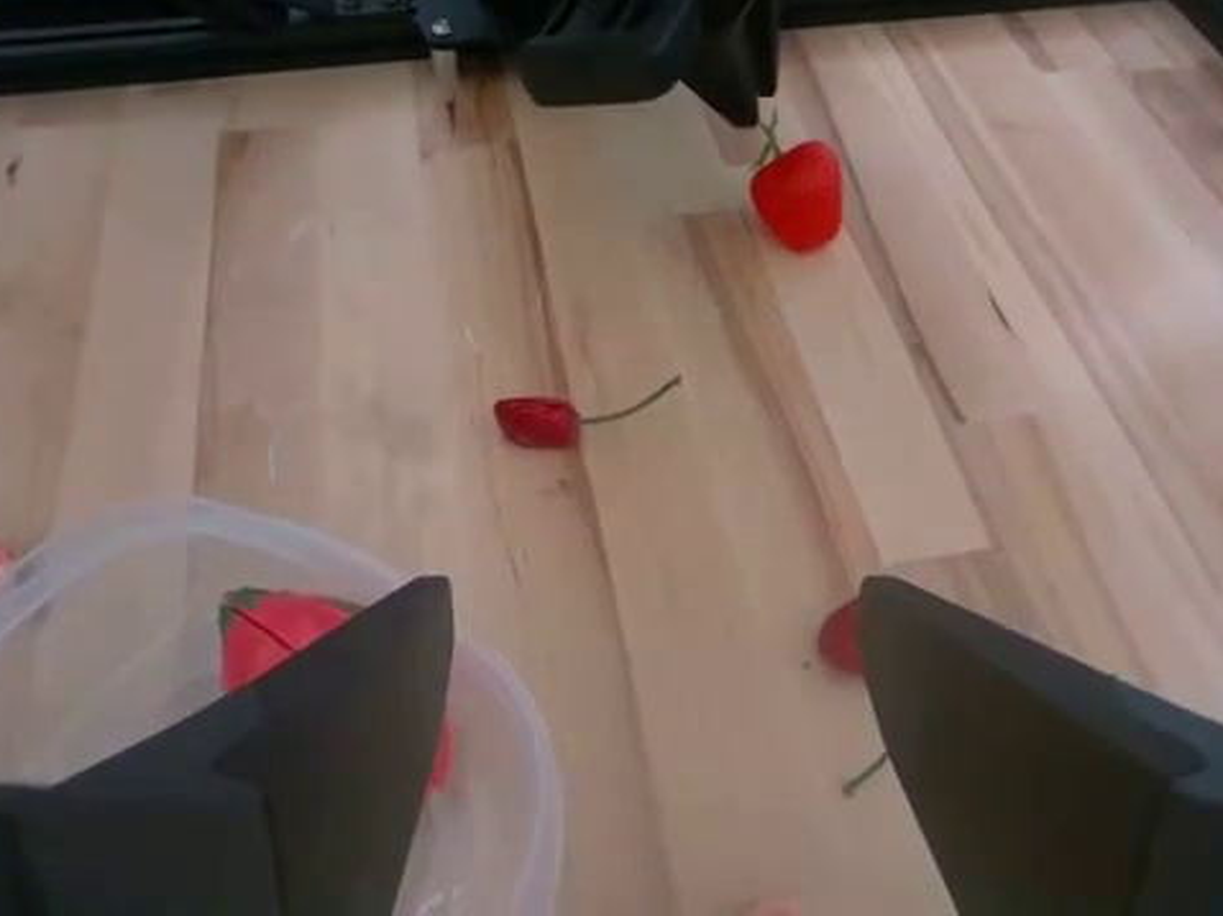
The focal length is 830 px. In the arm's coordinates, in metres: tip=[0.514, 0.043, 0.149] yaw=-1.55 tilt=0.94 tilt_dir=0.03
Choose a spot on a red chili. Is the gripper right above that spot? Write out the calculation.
Red chili: pixel (541, 420)
Spot straight below the gripper: (633, 819)
Offset right in the picture: about -0.029 m
Offset up in the picture: about 0.131 m
Picture right, in the arm's axes = (cos(yaw), sin(yaw)) = (cos(-1.55), sin(-1.55)) = (0.021, -1.000)
Picture up, in the arm's axes = (-sin(yaw), cos(yaw)) = (1.000, 0.021)
Move = offset right * picture right + offset up * picture up = -0.029 * (0.021, -1.000) + 0.131 * (1.000, 0.021) = (0.130, 0.032) m
Target = tip + move = (0.514, 0.043) + (0.130, 0.032) = (0.644, 0.075) m
Length of the move = sqrt(0.130^2 + 0.032^2) = 0.134 m
Lined up (within 0.02 m)? 0.134 >= 0.02, so no
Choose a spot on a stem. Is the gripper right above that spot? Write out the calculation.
Stem: pixel (674, 382)
Spot straight below the gripper: (633, 819)
Offset right in the picture: about 0.019 m
Offset up in the picture: about 0.156 m
Picture right, in the arm's axes = (cos(yaw), sin(yaw)) = (cos(-1.55), sin(-1.55)) = (0.021, -1.000)
Picture up, in the arm's axes = (-sin(yaw), cos(yaw)) = (1.000, 0.021)
Move = offset right * picture right + offset up * picture up = 0.019 * (0.021, -1.000) + 0.156 * (1.000, 0.021) = (0.156, -0.016) m
Target = tip + move = (0.514, 0.043) + (0.156, -0.016) = (0.670, 0.027) m
Length of the move = sqrt(0.156^2 + (-0.016)^2) = 0.157 m
Lined up (within 0.02 m)? 0.157 >= 0.02, so no
